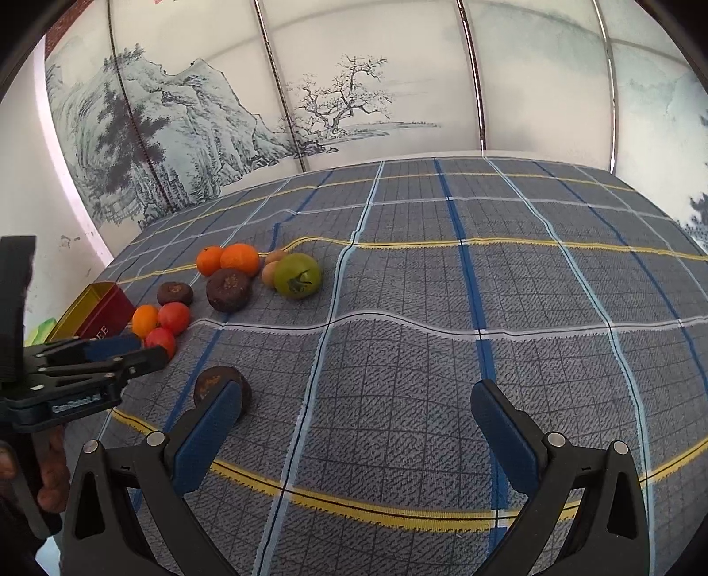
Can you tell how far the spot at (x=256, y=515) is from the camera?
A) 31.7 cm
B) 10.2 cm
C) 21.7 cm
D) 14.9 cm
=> B
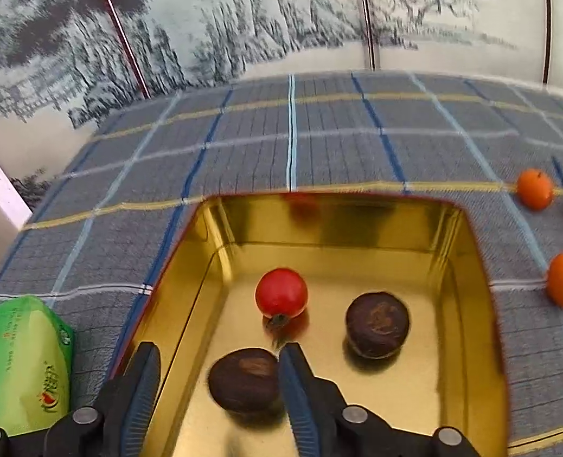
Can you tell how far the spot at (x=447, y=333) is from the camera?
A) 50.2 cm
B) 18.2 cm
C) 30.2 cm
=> B
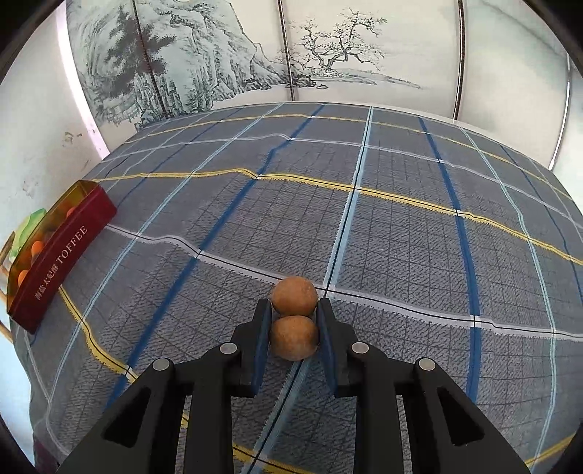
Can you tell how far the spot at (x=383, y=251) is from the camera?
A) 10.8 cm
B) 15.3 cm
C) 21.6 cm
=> B
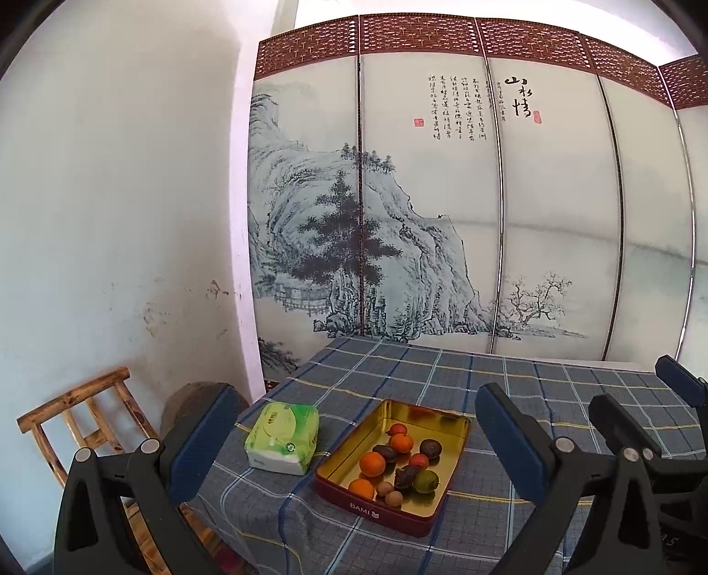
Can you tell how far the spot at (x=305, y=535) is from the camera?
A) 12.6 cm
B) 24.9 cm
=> B
